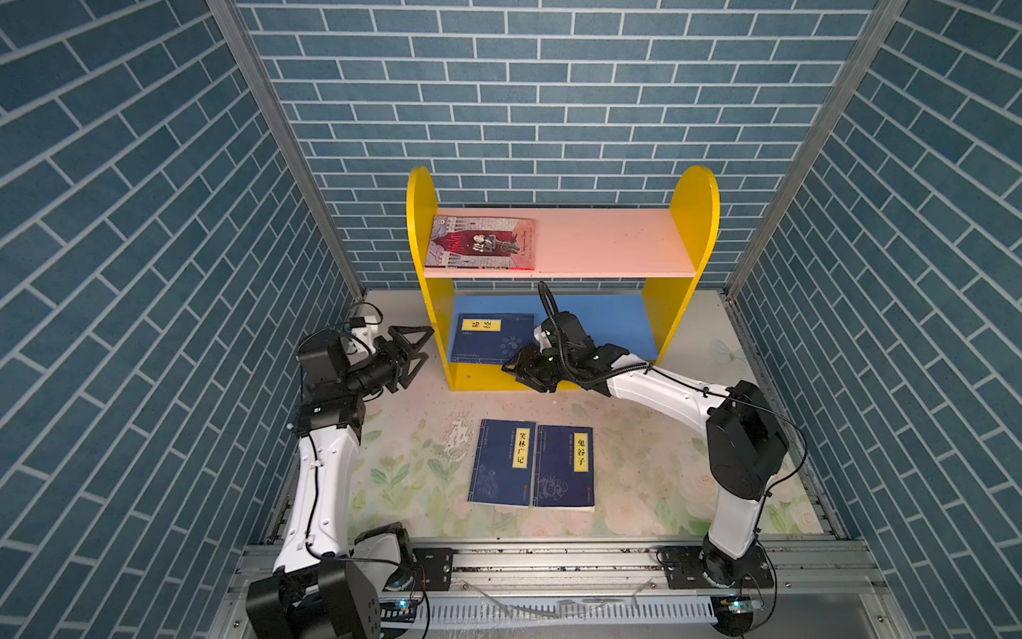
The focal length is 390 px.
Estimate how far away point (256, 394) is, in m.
0.81
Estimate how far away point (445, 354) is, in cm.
89.6
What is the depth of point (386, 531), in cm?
65.8
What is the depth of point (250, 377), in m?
0.80
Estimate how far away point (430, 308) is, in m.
0.77
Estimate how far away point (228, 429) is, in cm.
73.0
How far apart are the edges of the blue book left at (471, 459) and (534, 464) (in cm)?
14.3
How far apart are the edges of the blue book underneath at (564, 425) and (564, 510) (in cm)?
18.9
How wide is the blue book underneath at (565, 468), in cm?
13.4
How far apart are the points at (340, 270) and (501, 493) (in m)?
0.82
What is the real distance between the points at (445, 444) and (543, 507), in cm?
26.9
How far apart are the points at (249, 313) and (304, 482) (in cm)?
48.9
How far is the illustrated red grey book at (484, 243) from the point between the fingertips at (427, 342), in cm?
21.8
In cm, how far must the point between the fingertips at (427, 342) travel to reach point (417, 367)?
5.4
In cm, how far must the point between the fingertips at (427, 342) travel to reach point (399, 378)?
9.6
